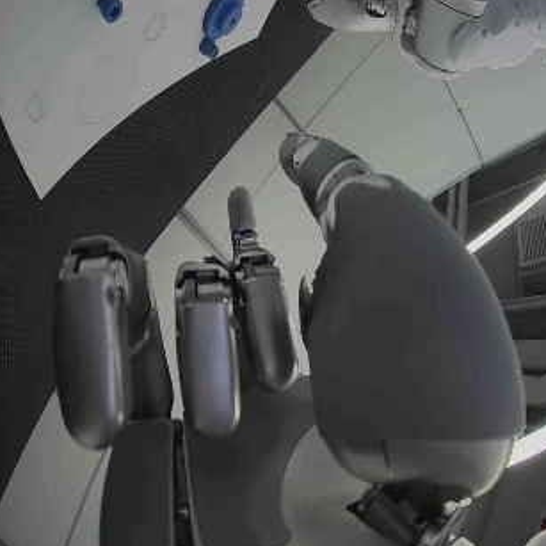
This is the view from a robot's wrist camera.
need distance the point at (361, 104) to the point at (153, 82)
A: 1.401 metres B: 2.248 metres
A
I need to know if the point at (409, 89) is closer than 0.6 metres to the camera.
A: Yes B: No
B
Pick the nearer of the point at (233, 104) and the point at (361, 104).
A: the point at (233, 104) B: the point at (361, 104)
A
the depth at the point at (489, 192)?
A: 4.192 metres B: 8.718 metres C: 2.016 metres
C
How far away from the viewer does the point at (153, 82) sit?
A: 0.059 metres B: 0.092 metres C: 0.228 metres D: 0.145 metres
C
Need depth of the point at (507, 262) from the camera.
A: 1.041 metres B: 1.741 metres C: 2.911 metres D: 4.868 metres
B
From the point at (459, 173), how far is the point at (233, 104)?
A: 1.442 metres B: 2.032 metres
A
